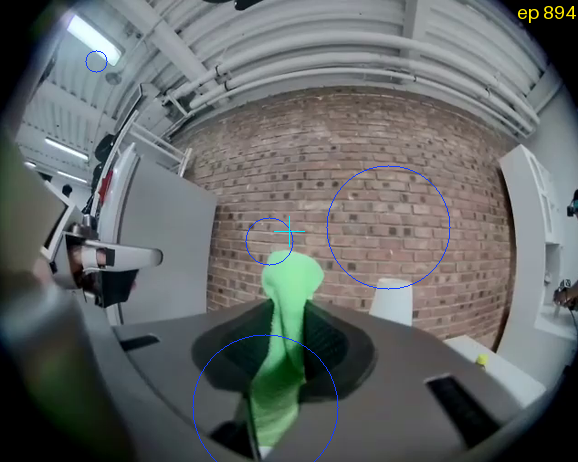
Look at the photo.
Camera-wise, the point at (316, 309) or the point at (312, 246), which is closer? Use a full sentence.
Between the point at (316, 309) and the point at (312, 246), the lens is nearest to the point at (316, 309).
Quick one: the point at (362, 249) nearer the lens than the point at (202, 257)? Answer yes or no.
yes
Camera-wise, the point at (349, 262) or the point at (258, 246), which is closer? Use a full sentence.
Of the point at (349, 262) and the point at (258, 246), nearest the camera position is the point at (349, 262).
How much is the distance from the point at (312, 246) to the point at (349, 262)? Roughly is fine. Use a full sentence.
The actual distance between the point at (312, 246) and the point at (349, 262) is close to 0.19 m.
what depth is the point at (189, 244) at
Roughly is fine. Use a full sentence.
The point at (189, 244) appears at a camera distance of 0.61 m.
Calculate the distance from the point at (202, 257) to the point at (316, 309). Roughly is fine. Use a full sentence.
The real-world distance between the point at (202, 257) and the point at (316, 309) is approximately 0.80 m.
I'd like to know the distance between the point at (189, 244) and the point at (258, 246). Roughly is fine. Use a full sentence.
The estimated distance from the point at (258, 246) to the point at (189, 244) is 0.37 m.
